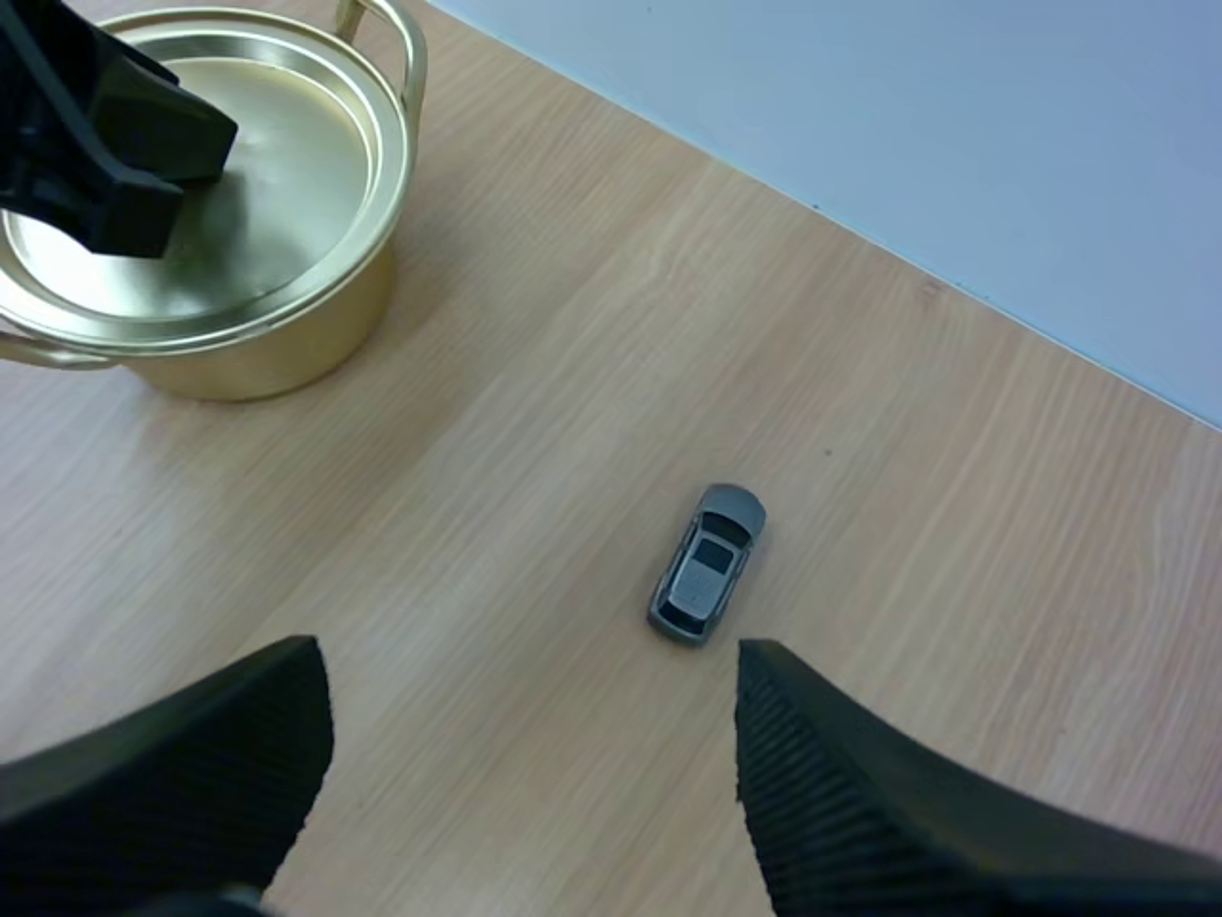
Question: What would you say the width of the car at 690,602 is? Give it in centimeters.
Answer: Best guess: 2.5 cm.

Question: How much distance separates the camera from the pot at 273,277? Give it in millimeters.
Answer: Approximately 265 mm.

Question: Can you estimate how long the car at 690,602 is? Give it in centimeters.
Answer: Around 6.6 cm, longest side.

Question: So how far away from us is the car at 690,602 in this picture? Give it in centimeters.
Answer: Estimated at 27.0 cm.

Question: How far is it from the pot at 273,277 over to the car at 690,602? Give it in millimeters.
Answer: Estimated: 191 mm.

